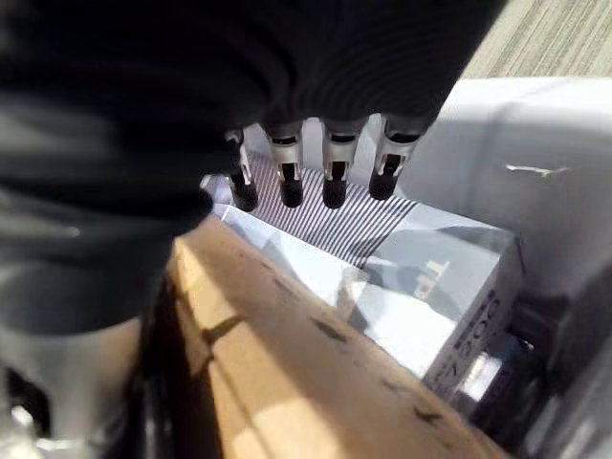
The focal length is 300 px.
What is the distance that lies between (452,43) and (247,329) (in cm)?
9.3

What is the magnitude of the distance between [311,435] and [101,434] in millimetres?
49

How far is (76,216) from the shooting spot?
0.053 meters

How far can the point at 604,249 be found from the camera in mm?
148

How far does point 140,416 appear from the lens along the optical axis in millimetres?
80

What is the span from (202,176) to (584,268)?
20.6cm

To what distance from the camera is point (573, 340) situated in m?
0.196

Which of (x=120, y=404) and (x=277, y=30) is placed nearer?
(x=277, y=30)

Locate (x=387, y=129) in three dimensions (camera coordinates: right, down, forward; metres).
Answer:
(0.034, -0.040, 0.104)

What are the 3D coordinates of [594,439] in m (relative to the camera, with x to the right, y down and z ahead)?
(0.168, 0.107, 0.162)

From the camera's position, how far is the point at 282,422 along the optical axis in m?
0.073

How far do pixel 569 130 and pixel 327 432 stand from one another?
14.9 centimetres

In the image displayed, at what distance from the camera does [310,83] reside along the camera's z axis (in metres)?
0.070

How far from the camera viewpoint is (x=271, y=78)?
0.197ft

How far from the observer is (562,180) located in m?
0.138

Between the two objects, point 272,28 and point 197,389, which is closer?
point 272,28
